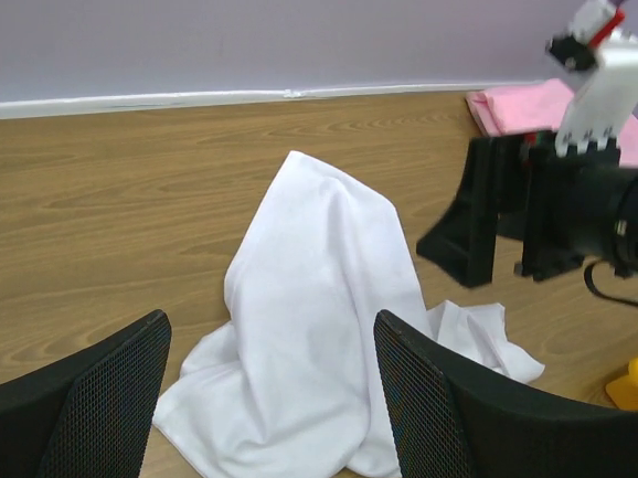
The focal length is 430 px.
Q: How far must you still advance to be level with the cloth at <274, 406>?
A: ~6.1 cm
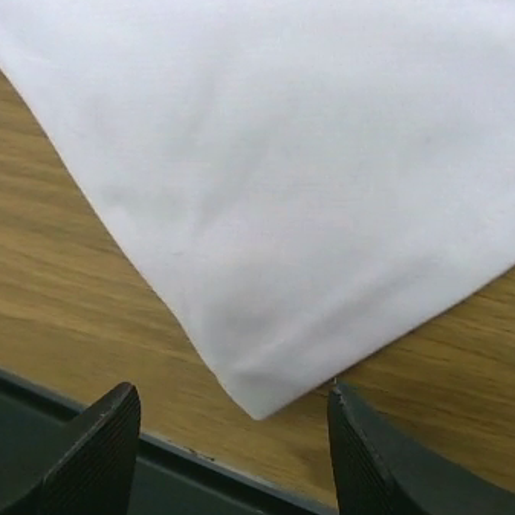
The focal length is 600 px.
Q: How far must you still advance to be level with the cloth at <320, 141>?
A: ~5.2 cm
